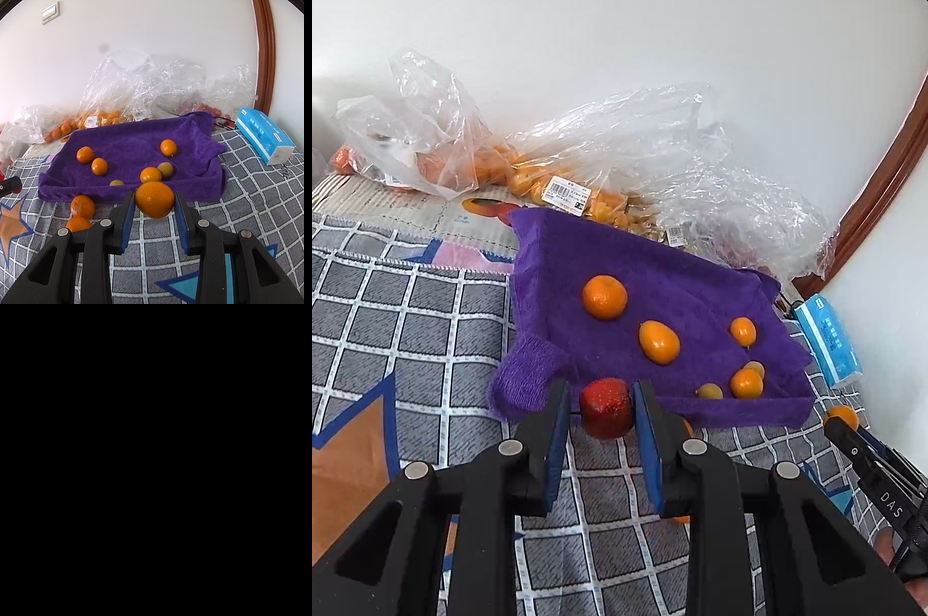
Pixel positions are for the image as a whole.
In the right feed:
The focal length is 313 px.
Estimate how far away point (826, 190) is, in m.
0.511
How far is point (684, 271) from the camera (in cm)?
38.3
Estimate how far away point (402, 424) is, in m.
0.150
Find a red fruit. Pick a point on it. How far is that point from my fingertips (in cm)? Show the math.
Where the fingertips would meet: pixel (600, 390), depth ≈ 13.1 cm
Red fruit: pixel (606, 407), depth ≈ 10.7 cm
Forward = object depth - fingertip depth = 10.7 - 13.1 = -2.4 cm
Right of the fingertips ≈ 0.2 cm
Down from the fingertips ≈ 0.0 cm
Straight-line distance = √(forward² + right² + down²) = √((-2.4)² + 0.2² + 0.0²) = 2.4 cm
